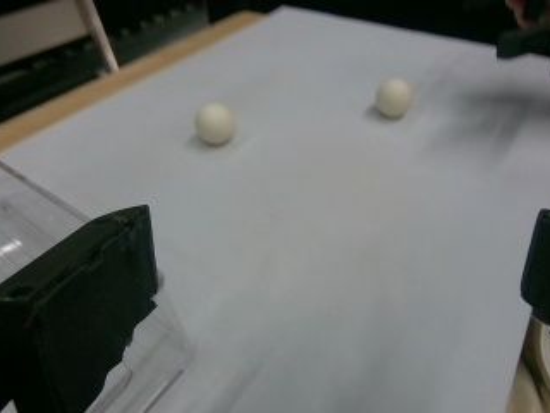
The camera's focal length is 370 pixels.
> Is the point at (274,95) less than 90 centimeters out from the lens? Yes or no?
yes
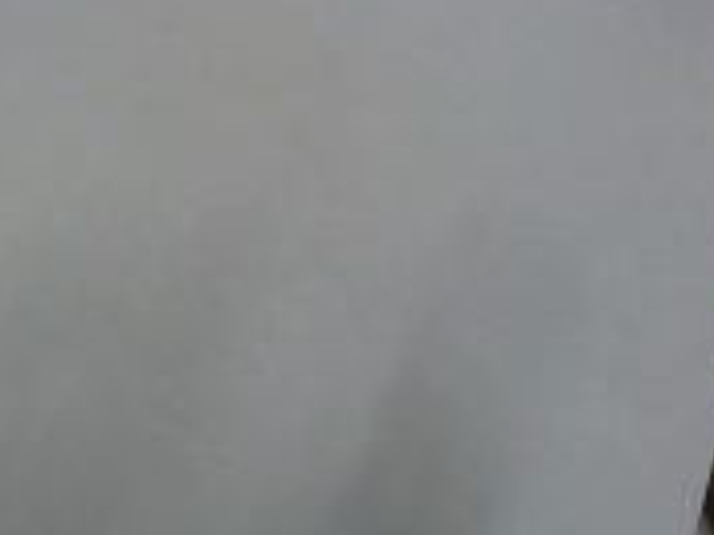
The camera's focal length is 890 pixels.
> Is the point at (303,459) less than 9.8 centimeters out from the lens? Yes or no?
no
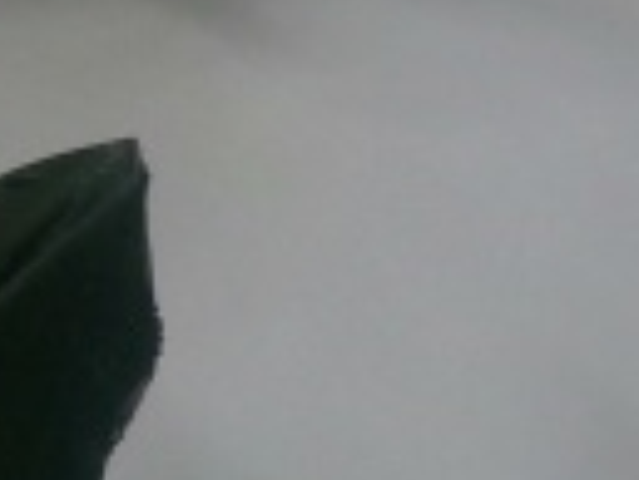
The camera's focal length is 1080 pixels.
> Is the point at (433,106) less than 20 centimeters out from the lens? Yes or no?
no
